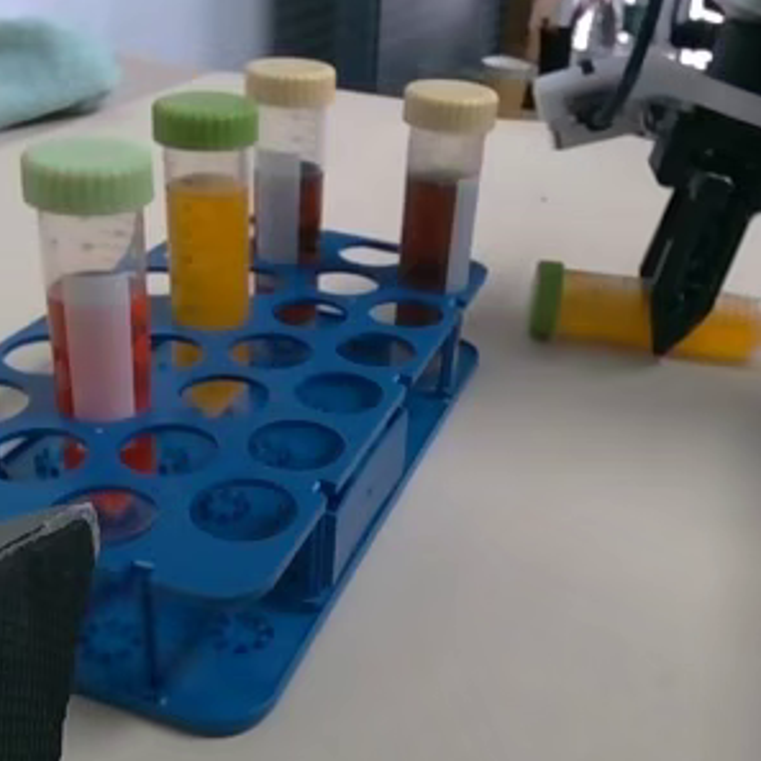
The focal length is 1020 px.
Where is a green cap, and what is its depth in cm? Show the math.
Location: (85, 178)
Edges: (21, 176), (152, 176)
Span in pixels = 152 - 21 = 131 px
True span: about 3.3 cm
Depth = focal length * true span / span in pixels = 1020 * 3.3 / 131 = 25.7 cm
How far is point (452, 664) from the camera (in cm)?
27.8
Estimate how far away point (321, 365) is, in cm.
33.2
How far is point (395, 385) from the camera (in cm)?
32.3
